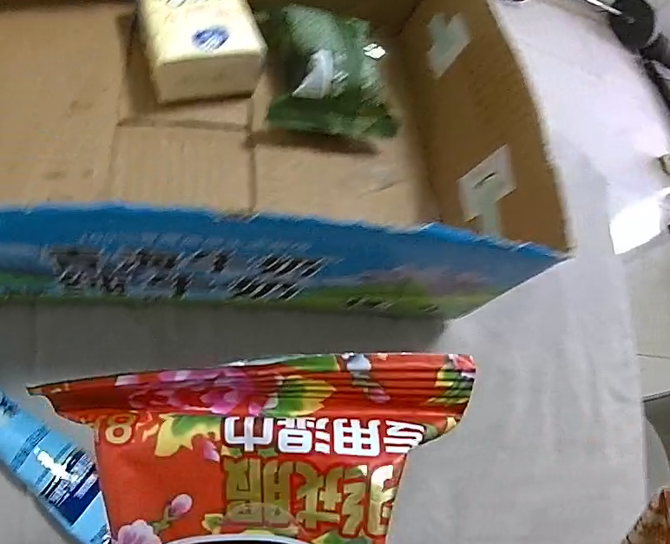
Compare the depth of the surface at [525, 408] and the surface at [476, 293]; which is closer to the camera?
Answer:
the surface at [476, 293]
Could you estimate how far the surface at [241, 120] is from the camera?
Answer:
approx. 0.310m
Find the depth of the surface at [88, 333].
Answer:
approx. 0.237m
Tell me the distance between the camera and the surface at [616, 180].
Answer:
approx. 1.625m
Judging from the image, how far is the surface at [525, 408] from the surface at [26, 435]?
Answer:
approx. 0.280m
